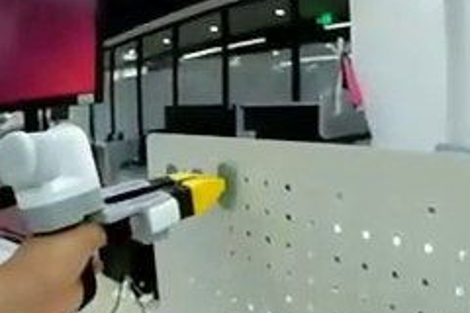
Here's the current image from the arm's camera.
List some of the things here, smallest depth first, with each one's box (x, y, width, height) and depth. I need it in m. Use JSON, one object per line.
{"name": "black computer monitor", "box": [164, 106, 73, 31], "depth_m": 3.120}
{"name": "black computer monitor", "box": [241, 104, 80, 39], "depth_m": 3.629}

